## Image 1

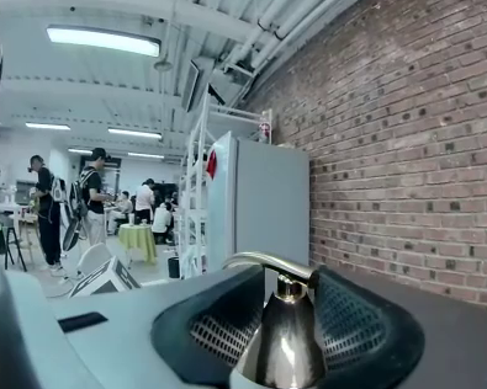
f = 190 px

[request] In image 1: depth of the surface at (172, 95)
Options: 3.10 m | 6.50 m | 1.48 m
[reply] 3.10 m
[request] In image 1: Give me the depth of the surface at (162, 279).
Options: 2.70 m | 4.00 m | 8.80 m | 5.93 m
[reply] 2.70 m
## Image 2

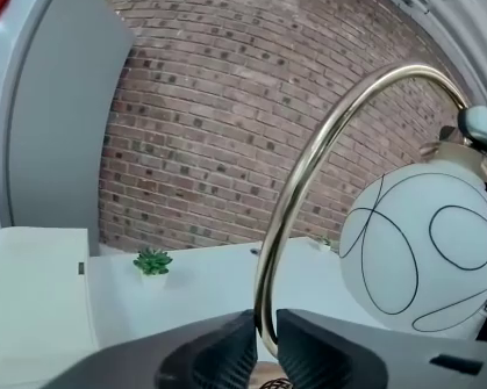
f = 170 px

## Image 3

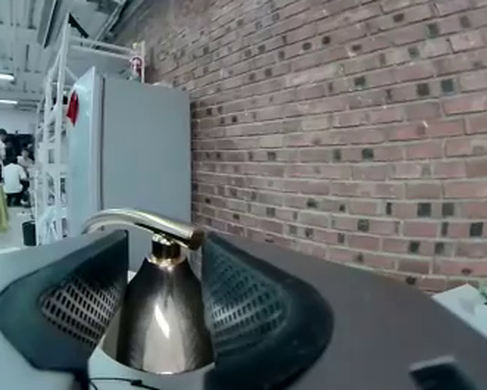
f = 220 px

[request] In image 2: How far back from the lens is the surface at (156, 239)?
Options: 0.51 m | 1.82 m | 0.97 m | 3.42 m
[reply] 0.97 m
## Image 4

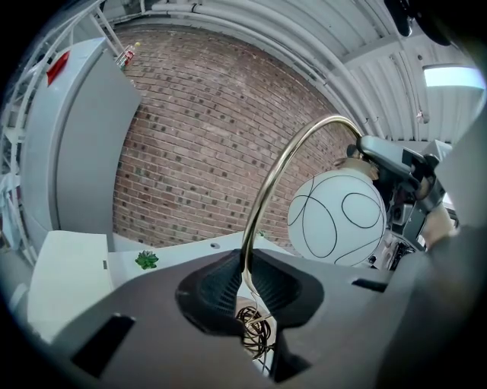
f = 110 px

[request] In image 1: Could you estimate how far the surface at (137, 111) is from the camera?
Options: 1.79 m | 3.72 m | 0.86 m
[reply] 3.72 m
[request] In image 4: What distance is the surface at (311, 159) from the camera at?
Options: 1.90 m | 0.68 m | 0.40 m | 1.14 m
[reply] 1.14 m
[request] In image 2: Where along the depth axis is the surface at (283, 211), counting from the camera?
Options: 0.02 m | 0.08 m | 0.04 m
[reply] 0.08 m
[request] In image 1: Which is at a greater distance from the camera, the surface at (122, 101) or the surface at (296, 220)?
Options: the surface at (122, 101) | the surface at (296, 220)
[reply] the surface at (122, 101)
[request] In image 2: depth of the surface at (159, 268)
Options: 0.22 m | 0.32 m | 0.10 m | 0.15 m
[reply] 0.32 m
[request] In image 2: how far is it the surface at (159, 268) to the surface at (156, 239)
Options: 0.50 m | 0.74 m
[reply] 0.74 m
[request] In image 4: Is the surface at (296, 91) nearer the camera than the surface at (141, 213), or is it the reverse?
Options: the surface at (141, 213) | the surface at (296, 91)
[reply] the surface at (141, 213)
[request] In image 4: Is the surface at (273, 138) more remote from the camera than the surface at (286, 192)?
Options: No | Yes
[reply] No
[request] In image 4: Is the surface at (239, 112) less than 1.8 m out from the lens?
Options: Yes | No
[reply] Yes
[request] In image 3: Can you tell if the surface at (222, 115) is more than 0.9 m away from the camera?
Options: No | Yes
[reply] Yes
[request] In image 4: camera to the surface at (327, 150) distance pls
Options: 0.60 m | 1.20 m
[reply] 1.20 m
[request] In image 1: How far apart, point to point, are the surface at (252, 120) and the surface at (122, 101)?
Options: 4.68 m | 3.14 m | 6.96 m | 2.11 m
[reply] 3.14 m
